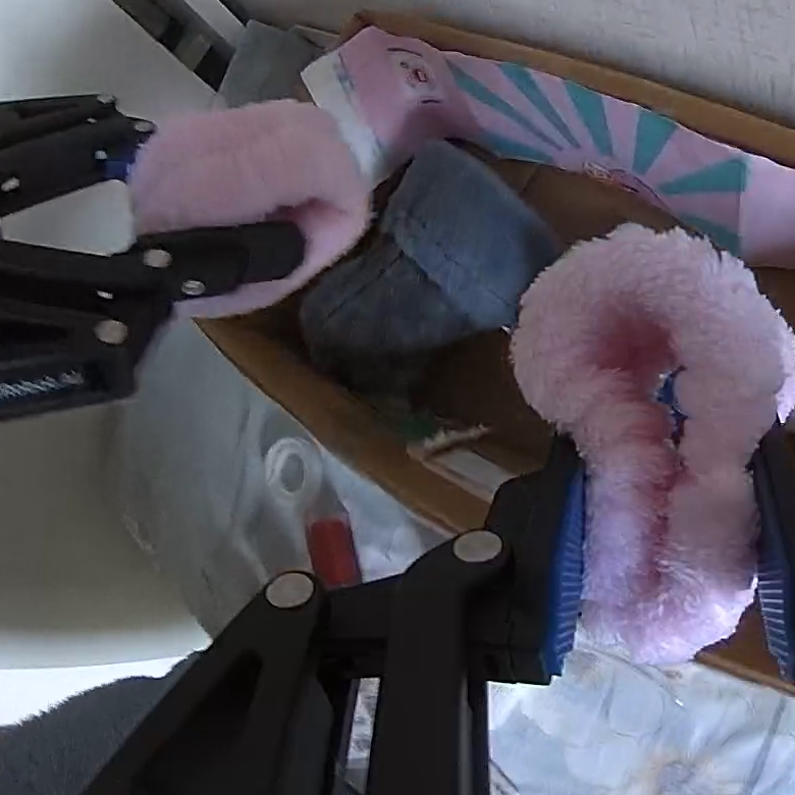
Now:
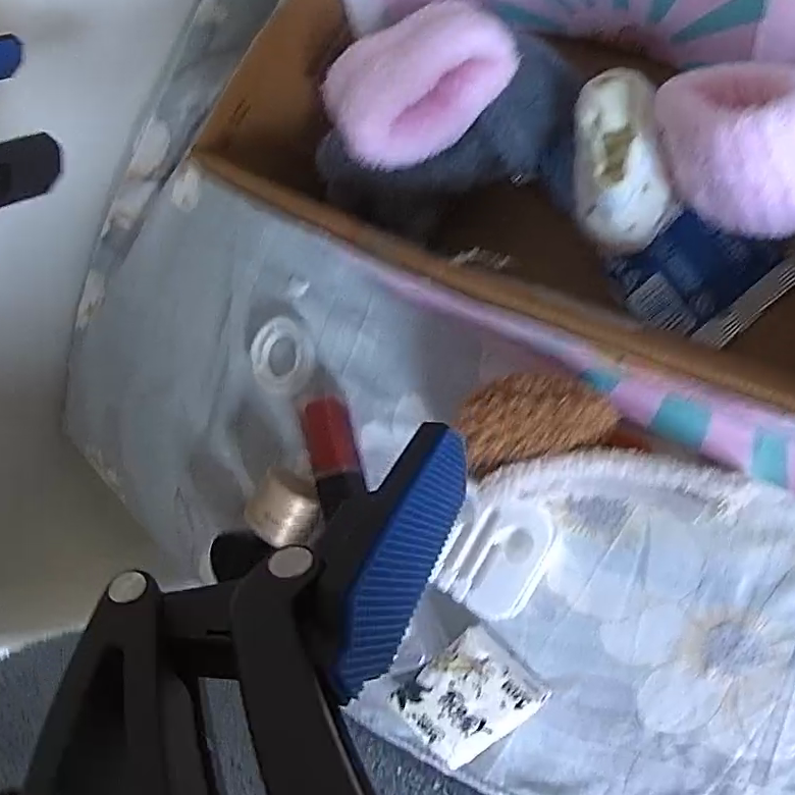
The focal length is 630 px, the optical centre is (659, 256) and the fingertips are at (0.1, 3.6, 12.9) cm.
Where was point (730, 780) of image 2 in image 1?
out of view
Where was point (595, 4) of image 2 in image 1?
[580, 146]
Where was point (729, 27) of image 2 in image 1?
[711, 190]
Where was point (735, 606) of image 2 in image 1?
[688, 750]
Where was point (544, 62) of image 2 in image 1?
[517, 221]
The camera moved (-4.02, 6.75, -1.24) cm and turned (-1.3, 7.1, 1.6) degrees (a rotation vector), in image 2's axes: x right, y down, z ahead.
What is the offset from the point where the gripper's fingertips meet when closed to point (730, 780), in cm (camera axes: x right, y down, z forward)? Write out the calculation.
Same point in image 1: out of view, so can't triangulate
Estimated depth ≈ 20.5 cm
Right of the camera ≈ 3.1 cm
Down from the camera ≈ 23.2 cm
Offset = (right, down, depth) - fingertips = (3.1, 23.2, 20.5) - (0.1, 3.6, 12.9) = (3.0, 19.6, 7.6) cm
Is that point where the fingertips would close? no
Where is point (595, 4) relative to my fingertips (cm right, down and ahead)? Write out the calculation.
Same point in image 1: (580, 146)
Lens distortion: too large to triangulate
Estimated depth ≈ 28.4 cm
Right of the camera ≈ -3.1 cm
Down from the camera ≈ -12.1 cm
Offset = (right, down, depth) - fingertips = (-3.1, -12.1, 28.4) - (0.1, 3.6, 12.9) = (-3.2, -15.7, 15.5) cm
Is that point where the fingertips would close? no
